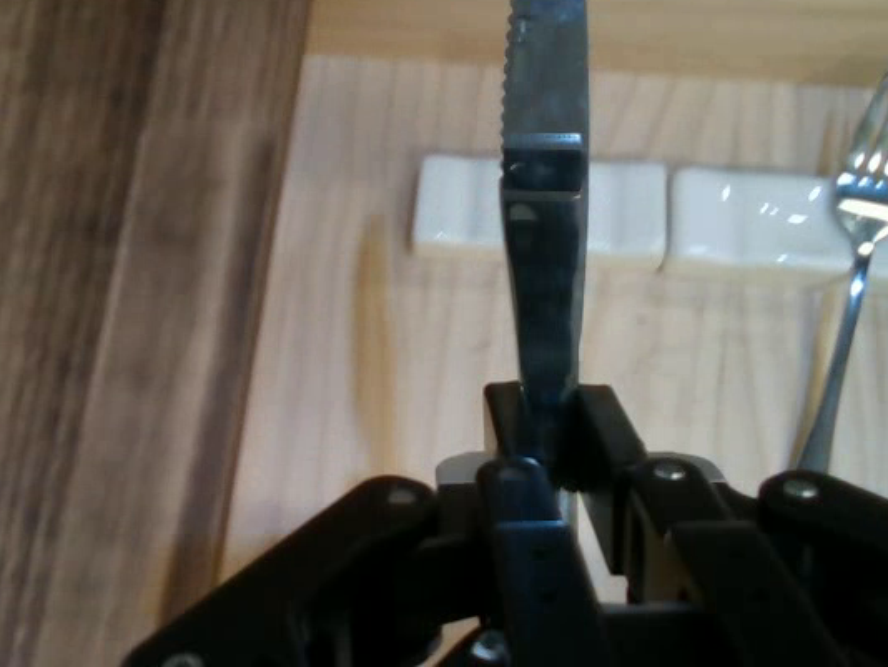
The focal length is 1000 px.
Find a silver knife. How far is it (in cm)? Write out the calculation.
Pixel: (546, 69)
Opposite edges: (503, 164), (588, 166)
Size in pixels = sqrt((588 - 503)**2 + (166 - 164)**2) = 85 px
Actual size ~ 1.3 cm
Depth = focal length * actual size / size in pixels = 1000 * 1.3 / 85 = 15.3 cm
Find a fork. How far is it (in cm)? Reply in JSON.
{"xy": [867, 193], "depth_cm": 40.7}
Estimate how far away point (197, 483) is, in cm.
31.6
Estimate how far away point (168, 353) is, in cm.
33.0
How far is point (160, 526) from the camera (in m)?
0.31
